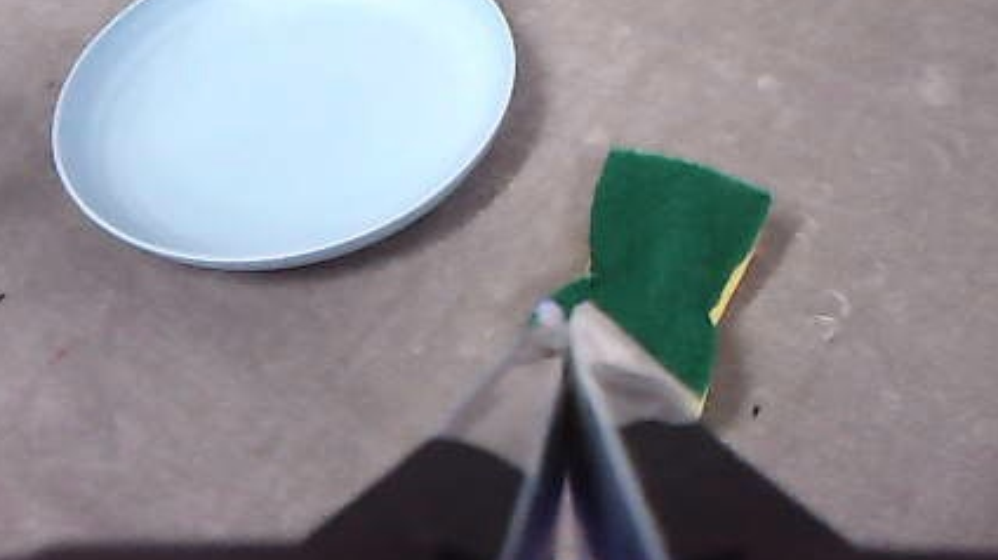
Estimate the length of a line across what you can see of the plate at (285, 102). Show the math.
Real span ≈ 20.0 cm
Edges: (55, 162), (512, 47)
Span in pixels = √((512 - 55)² + (162 - 47)²) = 471 px
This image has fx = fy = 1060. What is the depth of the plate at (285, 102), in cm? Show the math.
Distance = focal length · real span / span in pixels = 1060 · 20.0 / 471 = 45.0 cm
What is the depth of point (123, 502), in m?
0.369
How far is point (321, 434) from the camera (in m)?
0.382
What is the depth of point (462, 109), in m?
0.472
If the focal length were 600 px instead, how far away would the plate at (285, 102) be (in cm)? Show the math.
Distance = focal length · real span / span in pixels = 600 · 20.0 / 471 = 25.5 cm
